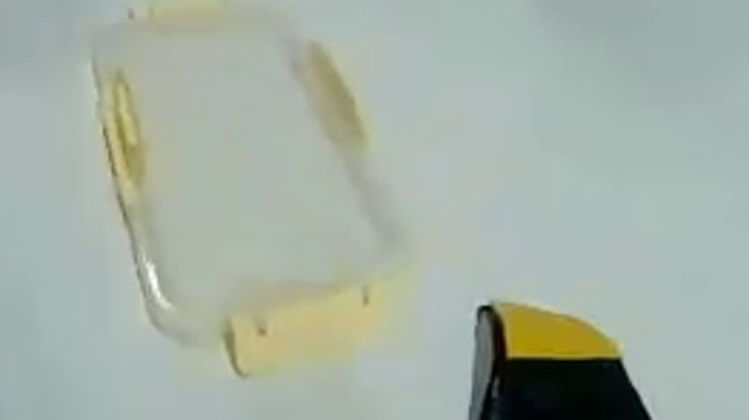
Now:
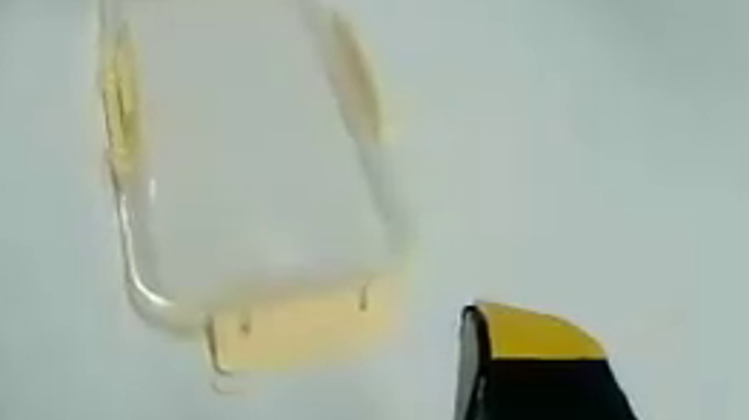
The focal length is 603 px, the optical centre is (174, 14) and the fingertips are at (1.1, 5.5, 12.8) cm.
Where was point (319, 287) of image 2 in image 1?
[323, 289]
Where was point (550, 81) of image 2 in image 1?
[523, 88]
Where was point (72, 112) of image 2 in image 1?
[73, 154]
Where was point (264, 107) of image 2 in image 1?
[256, 133]
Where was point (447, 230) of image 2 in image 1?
[441, 230]
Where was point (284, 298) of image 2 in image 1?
[293, 301]
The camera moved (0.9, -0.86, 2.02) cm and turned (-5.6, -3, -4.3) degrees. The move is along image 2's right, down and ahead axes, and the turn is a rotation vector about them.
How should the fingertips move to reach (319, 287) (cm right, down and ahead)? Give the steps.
Match in image 1: (323, 289)
Lens distortion: noticeable, but triangulation still works here
Without the rotation = (323, 289) rotated by (5.6, 3, 4.3) degrees = (332, 235)
Parallax in y = 235 - 287 = -52 px
Pixels from centre = 235 - 14 = 221 px
Depth = (focal length * move down - pixels from centre * move ahead) / parallax = (603 * (-0.86) - 221 * 2.02) / (-52) = (-518.58 - 446.42) / (-52) = -965 / (-52) = 18.6 cm
Right of the camera ≈ 4.9 cm
Down from the camera ≈ 9.3 cm
From the fingertips = (right, down, depth) - fingertips = (4.9, 9.3, 18.6) - (1.1, 5.5, 12.8) = (3.8, 3.8, 5.8) cm
Between the fingers? no
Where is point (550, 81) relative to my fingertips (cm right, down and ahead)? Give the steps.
Match in image 1: (523, 88)
Lens distortion: too large to triangulate
Depth by eye ≈ 27.8 cm
Right of the camera ≈ 20.2 cm
Down from the camera ≈ 3.6 cm
From the fingertips = (right, down, depth) - fingertips = (20.2, 3.6, 27.8) - (1.1, 5.5, 12.8) = (19.1, -1.9, 15.0) cm
Between the fingers? no
